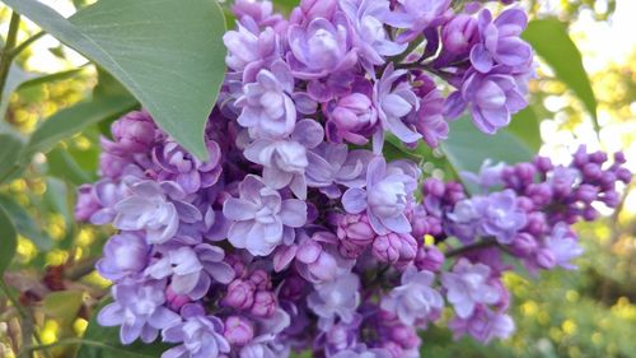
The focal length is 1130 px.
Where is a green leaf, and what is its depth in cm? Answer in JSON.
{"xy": [75, 121], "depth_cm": 33.9}
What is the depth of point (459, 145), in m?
0.410
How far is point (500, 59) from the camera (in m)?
0.274
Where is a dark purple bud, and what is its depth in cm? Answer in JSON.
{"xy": [459, 35], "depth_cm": 27.2}
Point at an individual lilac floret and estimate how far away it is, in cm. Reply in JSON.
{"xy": [192, 269], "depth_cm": 27.8}
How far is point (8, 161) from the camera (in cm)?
35.7
